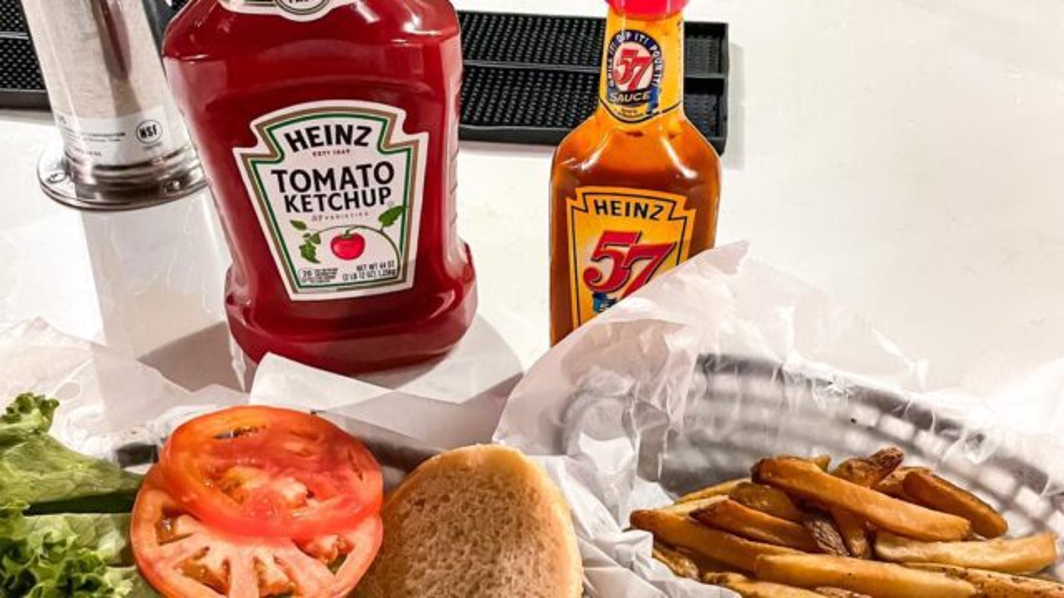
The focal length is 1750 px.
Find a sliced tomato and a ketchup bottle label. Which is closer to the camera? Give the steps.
Sliced tomato: at (271, 474), depth ≈ 63.0 cm
Ketchup bottle label: at (338, 196), depth ≈ 69.3 cm
Compare the depths: 63.0 < 69.3
Closer: sliced tomato
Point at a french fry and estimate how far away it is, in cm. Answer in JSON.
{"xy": [858, 500], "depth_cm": 63.6}
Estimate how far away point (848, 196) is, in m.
0.859
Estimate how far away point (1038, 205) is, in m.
0.853
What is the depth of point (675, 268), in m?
0.683
